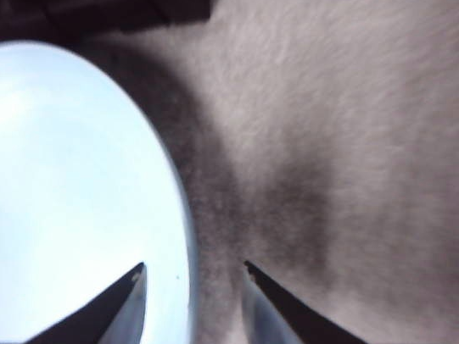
Tell me whether the blue plate at pixel column 35, row 208 is left or right of the end effector.
[A] right
[B] left
B
By how much, and which way, is the plate rack at pixel column 120, row 8 off to the side of the gripper?
[A] right: 32 mm
[B] left: 32 mm
B
Would the hand remain short of the blue plate at pixel column 35, row 208 following a 33 mm forward move along its axis?
[A] Yes
[B] No
A
Along the gripper's pointing direction, how far is the fingertip plane from the plate rack at pixel column 120, row 8?
[A] 50 mm
[B] 33 mm
[C] 74 mm
[D] 23 mm
C
